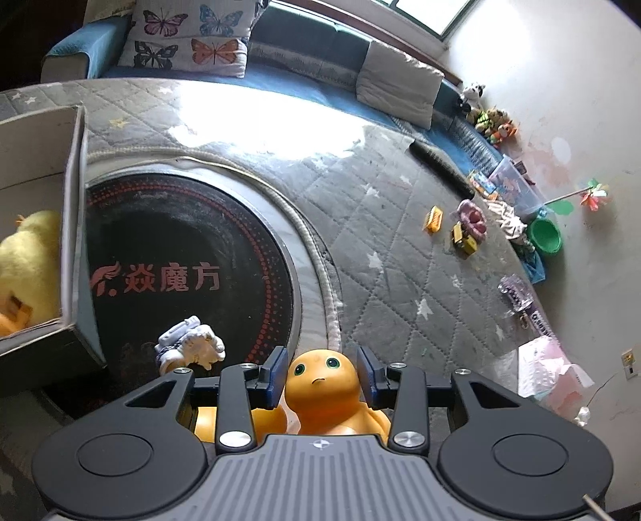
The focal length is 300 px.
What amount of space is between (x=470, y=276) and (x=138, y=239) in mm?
386

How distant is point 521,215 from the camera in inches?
58.83

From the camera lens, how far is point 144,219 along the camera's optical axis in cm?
20.8

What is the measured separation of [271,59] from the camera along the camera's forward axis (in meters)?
1.290

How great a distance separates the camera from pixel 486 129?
177.1 cm

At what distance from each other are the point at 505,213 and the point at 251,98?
1491 millimetres

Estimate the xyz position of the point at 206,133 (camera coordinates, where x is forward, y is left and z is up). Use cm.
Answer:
(29.2, 13.3, 16.9)

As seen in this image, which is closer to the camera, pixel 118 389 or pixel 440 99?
pixel 118 389

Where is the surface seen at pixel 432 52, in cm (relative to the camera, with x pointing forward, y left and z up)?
(204.2, -103.4, 215.5)

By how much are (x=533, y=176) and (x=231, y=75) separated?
1.954m

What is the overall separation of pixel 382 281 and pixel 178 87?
38.2cm

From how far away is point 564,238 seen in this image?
1.410 metres

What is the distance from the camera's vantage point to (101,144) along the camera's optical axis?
0.718ft

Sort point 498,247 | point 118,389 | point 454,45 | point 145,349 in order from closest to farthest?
point 118,389
point 145,349
point 498,247
point 454,45

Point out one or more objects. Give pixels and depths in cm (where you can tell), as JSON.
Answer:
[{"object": "cardboard box", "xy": [72, 225], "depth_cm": 10.7}, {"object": "quilted grey mat", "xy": [401, 225], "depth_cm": 35.4}, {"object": "yellow plush duck", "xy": [28, 261]}, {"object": "orange rubber toy", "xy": [321, 385], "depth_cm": 13.5}, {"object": "black round disc", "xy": [180, 241], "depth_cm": 21.5}]

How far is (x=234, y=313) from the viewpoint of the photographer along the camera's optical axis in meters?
0.207

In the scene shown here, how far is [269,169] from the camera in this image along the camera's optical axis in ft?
0.989

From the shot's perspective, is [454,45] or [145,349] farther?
[454,45]
